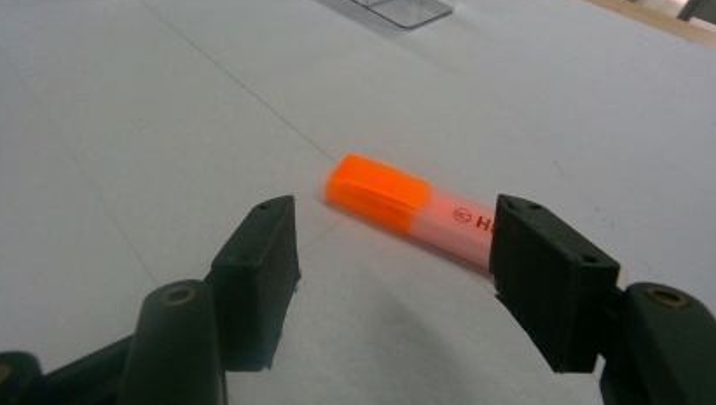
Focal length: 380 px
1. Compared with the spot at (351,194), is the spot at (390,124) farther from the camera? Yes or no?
yes
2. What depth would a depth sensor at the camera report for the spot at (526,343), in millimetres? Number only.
135
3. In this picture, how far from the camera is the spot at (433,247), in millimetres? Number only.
159
